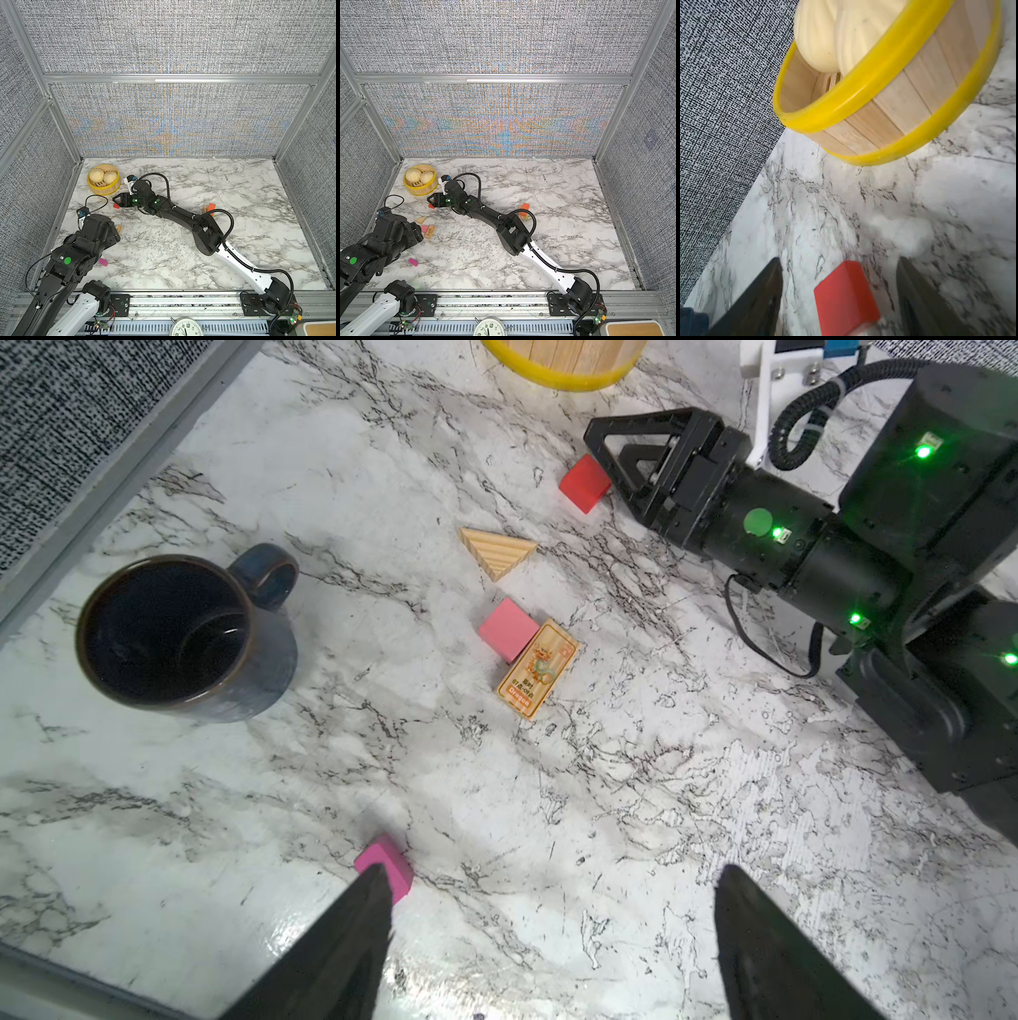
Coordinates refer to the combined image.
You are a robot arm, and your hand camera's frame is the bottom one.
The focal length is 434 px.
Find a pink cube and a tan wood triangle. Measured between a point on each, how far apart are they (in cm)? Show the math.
Pink cube: pixel (508, 629), depth: about 28.8 cm
Tan wood triangle: pixel (498, 551), depth: about 29.8 cm
Difference across the image: about 5.1 cm
Depth difference = 29.8 - 28.8 = 1.0 cm
Straight-line distance = sqrt(difference across the image^2 + depth difference^2) = sqrt(5.1^2 + 1.0^2) = 5.2 cm
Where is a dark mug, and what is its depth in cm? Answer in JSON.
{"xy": [181, 632], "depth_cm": 22.9}
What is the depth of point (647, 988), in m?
0.272
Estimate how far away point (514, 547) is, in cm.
30.2
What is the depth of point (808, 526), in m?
0.244
